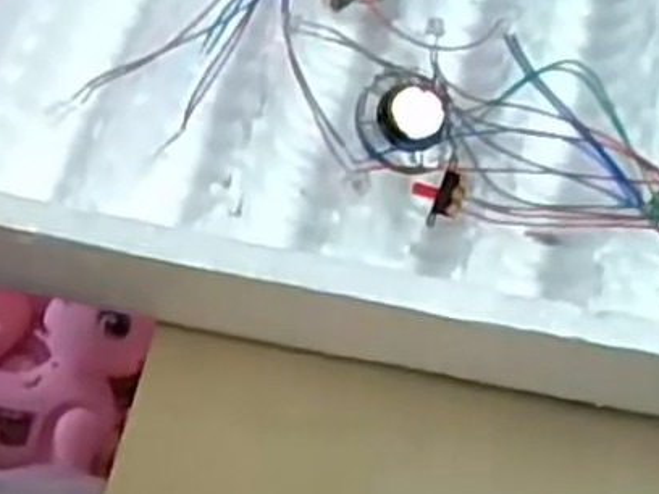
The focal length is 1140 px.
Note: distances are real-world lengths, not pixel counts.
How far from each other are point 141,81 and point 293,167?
0.04 meters

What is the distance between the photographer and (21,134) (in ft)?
1.02

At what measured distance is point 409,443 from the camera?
0.28 meters

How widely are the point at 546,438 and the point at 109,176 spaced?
12.8cm

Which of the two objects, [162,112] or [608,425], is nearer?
[608,425]

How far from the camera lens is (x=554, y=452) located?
0.909ft

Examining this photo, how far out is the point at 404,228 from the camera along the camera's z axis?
30.3 centimetres

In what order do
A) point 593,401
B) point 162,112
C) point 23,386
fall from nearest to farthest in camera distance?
1. point 593,401
2. point 162,112
3. point 23,386

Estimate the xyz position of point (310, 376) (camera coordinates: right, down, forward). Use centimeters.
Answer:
(-0.5, 3.4, 29.4)

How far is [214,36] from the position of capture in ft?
1.00

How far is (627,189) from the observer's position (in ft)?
0.89

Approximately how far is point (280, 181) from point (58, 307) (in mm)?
458

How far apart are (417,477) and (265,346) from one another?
0.175ft

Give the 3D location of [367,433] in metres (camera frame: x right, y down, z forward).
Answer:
(0.010, 0.047, 0.285)

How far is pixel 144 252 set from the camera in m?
0.27

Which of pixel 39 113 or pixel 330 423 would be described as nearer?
pixel 330 423

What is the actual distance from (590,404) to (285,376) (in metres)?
0.08

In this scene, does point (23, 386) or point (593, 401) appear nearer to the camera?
point (593, 401)

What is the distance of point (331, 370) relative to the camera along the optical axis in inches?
11.58

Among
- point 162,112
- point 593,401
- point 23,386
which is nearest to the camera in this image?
point 593,401

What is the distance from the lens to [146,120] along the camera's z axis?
0.31 meters

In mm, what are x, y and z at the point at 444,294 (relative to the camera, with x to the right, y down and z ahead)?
(26, 11, 256)
